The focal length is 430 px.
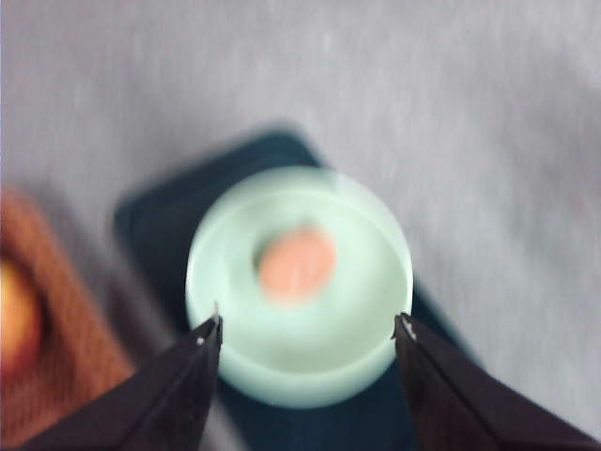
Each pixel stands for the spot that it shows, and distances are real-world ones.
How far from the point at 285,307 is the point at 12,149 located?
24.1 centimetres

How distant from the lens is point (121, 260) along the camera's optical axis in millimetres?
307

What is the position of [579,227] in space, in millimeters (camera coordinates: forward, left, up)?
(367, -229, -3)

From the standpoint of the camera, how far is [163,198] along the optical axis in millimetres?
325

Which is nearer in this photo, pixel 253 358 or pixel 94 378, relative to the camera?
pixel 94 378

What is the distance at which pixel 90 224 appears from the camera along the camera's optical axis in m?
0.31

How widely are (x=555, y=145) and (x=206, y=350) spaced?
39.4cm

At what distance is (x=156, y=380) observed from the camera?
3.55 inches

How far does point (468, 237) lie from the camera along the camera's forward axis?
1.154 ft

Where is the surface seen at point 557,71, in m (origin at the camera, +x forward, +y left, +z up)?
(0.426, -0.243, 0.152)

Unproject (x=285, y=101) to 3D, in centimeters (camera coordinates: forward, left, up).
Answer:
(37.4, 2.3, 10.9)

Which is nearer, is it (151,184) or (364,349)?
(364,349)

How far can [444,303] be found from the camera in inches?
12.97

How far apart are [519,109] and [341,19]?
0.19 meters

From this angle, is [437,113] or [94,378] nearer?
[94,378]

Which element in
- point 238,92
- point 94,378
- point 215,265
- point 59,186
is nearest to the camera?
point 94,378

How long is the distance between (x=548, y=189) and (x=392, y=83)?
0.550 ft

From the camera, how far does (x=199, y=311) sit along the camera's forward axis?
0.829 ft

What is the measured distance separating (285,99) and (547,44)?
0.28m

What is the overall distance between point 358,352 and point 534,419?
0.645 feet

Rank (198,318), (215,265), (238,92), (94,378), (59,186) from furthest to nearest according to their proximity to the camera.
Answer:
(238,92) → (59,186) → (215,265) → (198,318) → (94,378)

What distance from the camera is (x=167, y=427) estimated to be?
0.09 m

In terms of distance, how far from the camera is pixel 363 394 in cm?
29.7
